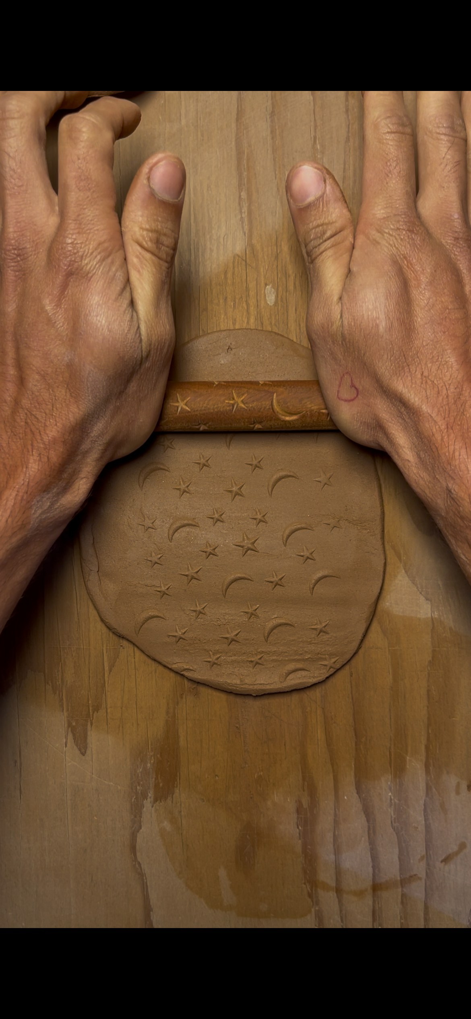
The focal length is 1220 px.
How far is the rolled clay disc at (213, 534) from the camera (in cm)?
52.2
